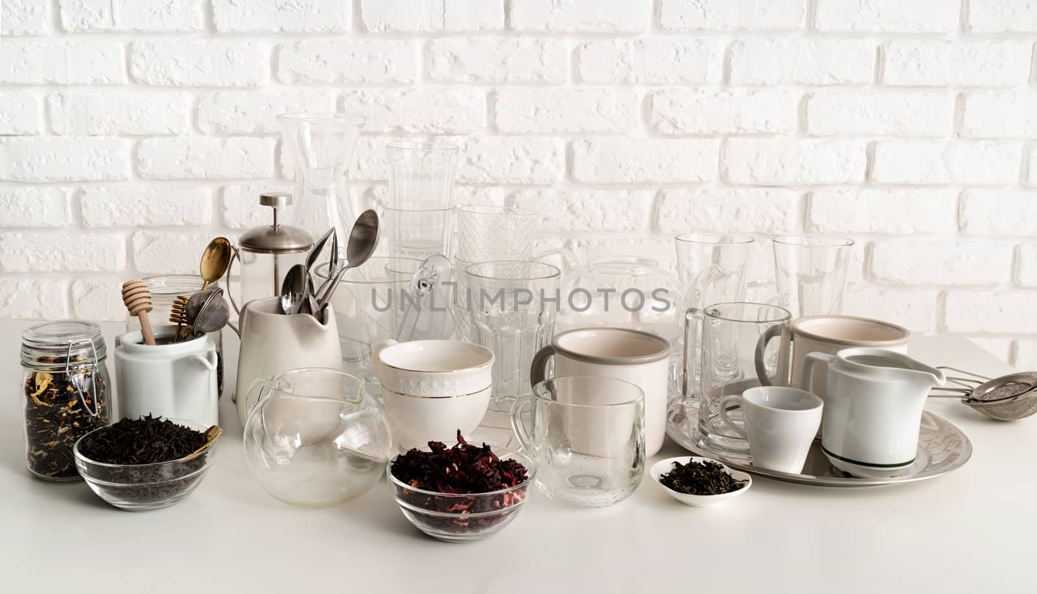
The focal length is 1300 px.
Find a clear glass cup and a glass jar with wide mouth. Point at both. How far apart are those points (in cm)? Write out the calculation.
Clear glass cup: pixel (708, 283), depth ~ 114.8 cm
Glass jar with wide mouth: pixel (61, 393), depth ~ 93.8 cm
Difference across the image ~ 50.3 cm
Depth difference = 114.8 - 93.8 = 21.0 cm
Straight-line distance = sqrt(difference across the image**2 + depth difference**2) = sqrt(50.3**2 + 21.0**2) = 54.5 cm
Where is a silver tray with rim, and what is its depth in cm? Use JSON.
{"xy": [817, 466], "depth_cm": 98.9}
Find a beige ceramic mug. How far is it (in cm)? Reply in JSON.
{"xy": [824, 342], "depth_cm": 101.0}
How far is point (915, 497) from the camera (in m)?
0.950
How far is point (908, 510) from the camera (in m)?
0.929
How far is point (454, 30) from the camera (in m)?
1.480
